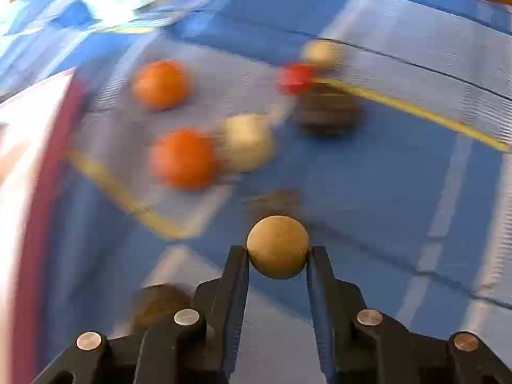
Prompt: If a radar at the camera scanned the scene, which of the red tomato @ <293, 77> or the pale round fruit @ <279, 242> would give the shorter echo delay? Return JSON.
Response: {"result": "the pale round fruit"}

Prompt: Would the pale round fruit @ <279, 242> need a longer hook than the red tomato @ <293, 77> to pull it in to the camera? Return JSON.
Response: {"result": "no"}

